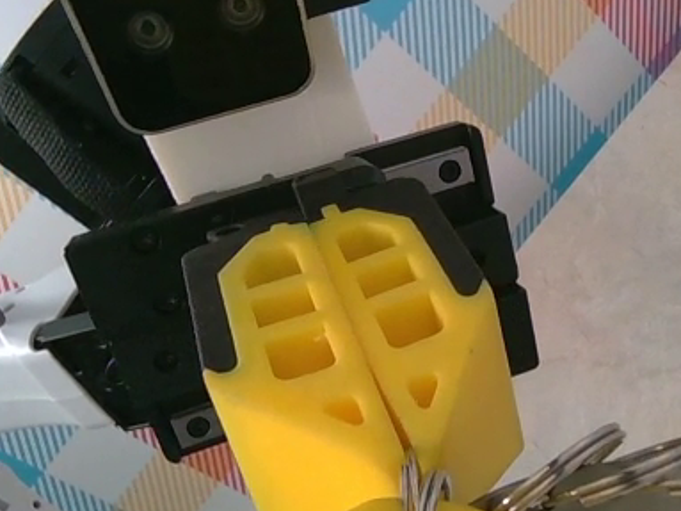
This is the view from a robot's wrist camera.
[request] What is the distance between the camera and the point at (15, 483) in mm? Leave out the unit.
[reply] 465
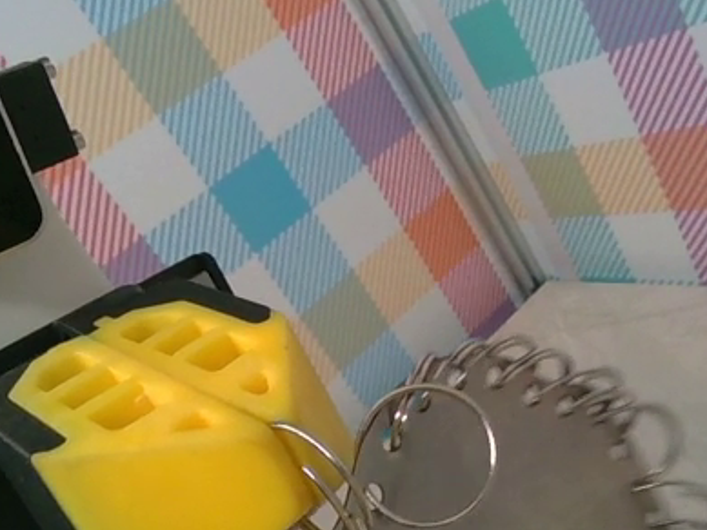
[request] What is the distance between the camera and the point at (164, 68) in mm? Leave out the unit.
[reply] 748
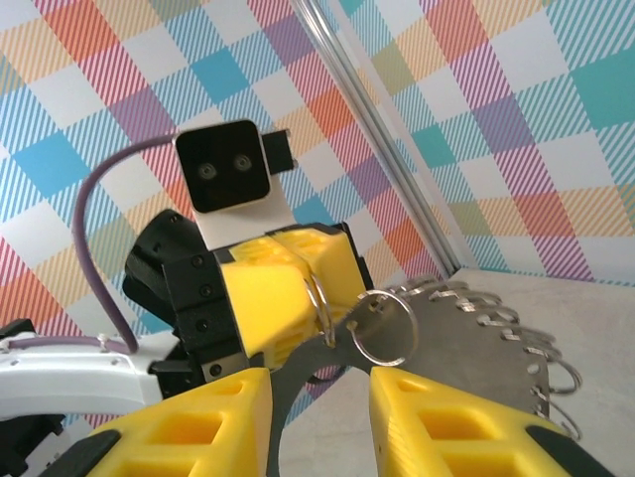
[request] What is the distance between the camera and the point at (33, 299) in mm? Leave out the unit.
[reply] 667
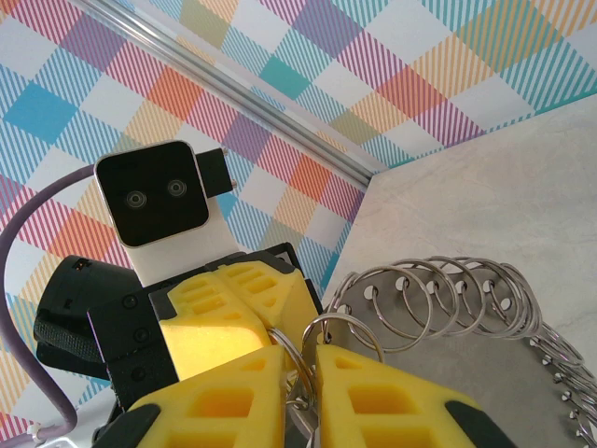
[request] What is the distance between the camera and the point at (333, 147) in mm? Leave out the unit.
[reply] 870
